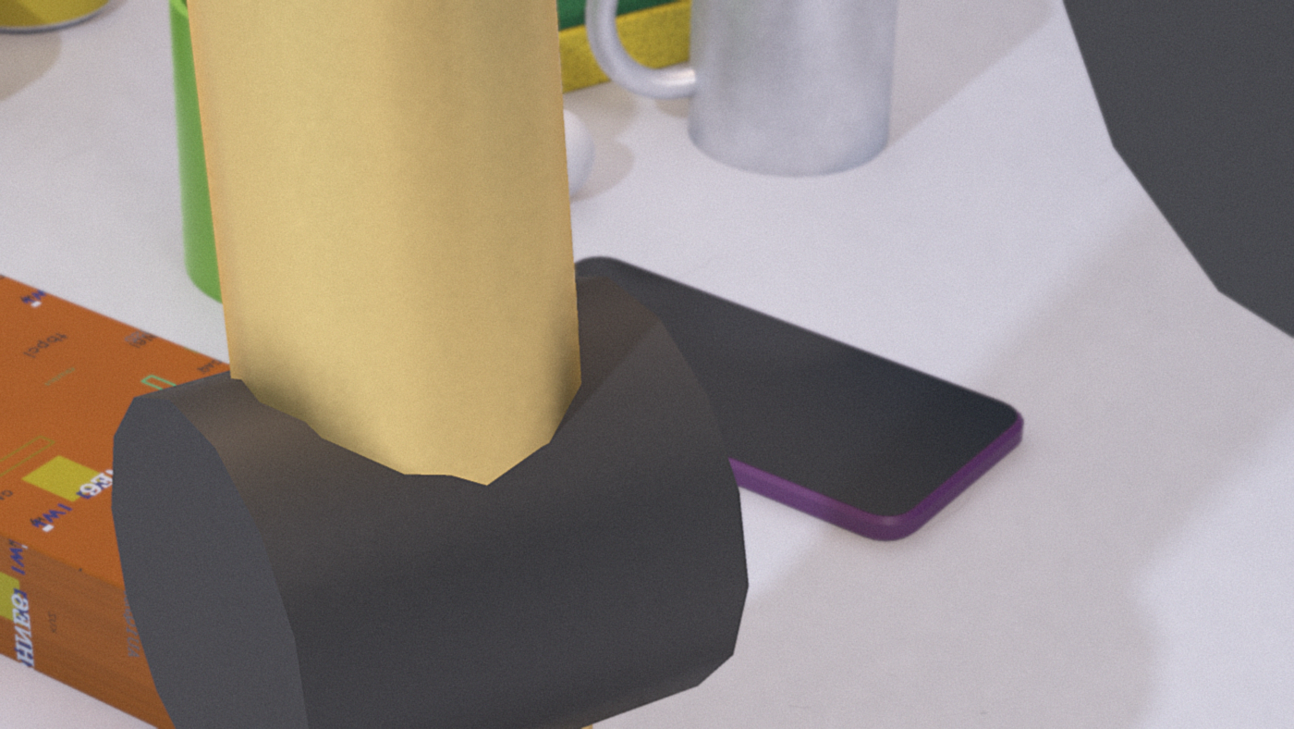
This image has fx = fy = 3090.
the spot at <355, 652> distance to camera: 56.0 centimeters
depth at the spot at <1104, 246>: 99.7 centimeters
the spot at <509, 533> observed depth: 57.4 centimeters
